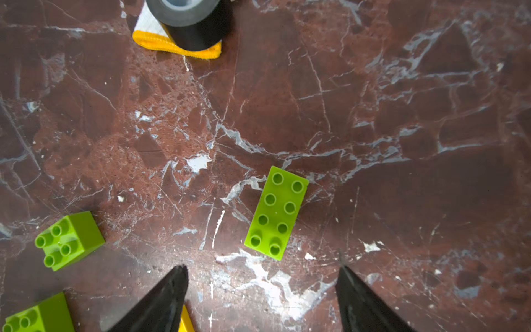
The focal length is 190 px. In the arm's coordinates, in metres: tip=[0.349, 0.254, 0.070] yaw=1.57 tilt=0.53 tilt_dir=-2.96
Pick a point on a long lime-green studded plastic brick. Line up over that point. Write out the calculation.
Long lime-green studded plastic brick: at (284, 189)
Spot straight below the gripper: (268, 239)
Offset right in the image ≈ 0.013 m
Offset up in the image ≈ 0.037 m
Image right, in the arm's axes = (cos(yaw), sin(yaw)) = (cos(1.57), sin(1.57)) = (0.001, 1.000)
Image up, in the arm's axes = (-sin(yaw), cos(yaw)) = (-1.000, 0.001)
Move = offset right × image right + offset up × image up = 0.013 × (0.001, 1.000) + 0.037 × (-1.000, 0.001) = (-0.037, 0.013) m
New position = tip + move = (0.349, 0.254) + (-0.037, 0.013) = (0.312, 0.267) m
Distance to move = √((-0.037)² + 0.013²) = 0.039 m
Lined up before moving (within 0.02 m)? 0.039 ≥ 0.02, so no
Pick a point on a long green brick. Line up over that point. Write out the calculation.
Long green brick: at (47, 317)
Spot straight below the gripper: (268, 239)
Offset right in the image ≈ -0.184 m
Offset up in the image ≈ -0.065 m
Image right, in the arm's axes = (cos(yaw), sin(yaw)) = (cos(1.57), sin(1.57)) = (0.001, 1.000)
Image up, in the arm's axes = (-sin(yaw), cos(yaw)) = (-1.000, 0.001)
Move = offset right × image right + offset up × image up = -0.184 × (0.001, 1.000) + (-0.065) × (-1.000, 0.001) = (0.065, -0.184) m
New position = tip + move = (0.349, 0.254) + (0.065, -0.184) = (0.414, 0.070) m
Distance to move = √(0.065² + (-0.184)²) = 0.195 m
Lined up before moving (within 0.02 m)? 0.195 ≥ 0.02, so no
